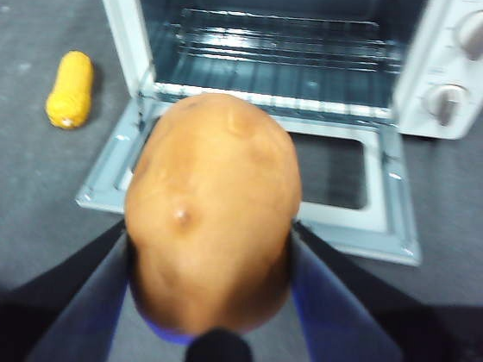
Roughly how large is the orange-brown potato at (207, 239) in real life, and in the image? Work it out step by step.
Real size ≈ 7.2 cm
Edges: (195, 333), (227, 95)
Apparent size = √((227 - 195)² + (333 - 95)²) = 240 px
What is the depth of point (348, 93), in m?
0.447
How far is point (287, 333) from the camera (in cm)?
31.4
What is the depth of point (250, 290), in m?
0.107
